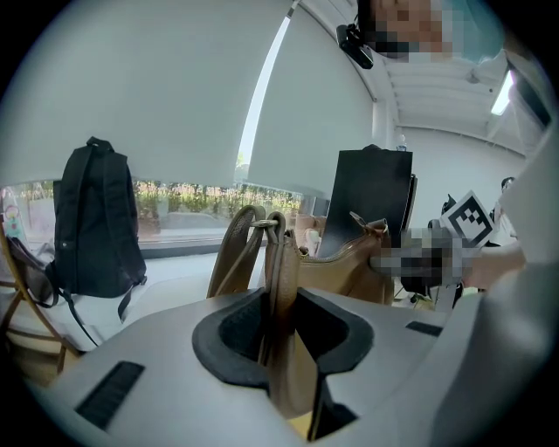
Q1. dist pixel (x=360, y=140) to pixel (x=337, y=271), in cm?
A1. 178.9 centimeters.

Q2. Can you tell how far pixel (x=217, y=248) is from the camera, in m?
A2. 0.680 meters.

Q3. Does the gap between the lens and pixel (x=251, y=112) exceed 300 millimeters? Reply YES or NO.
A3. YES.

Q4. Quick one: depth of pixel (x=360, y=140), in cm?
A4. 129.9 centimeters.

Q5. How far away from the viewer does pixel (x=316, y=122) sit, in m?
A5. 0.774 meters.

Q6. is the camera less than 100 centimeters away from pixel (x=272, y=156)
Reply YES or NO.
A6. YES.

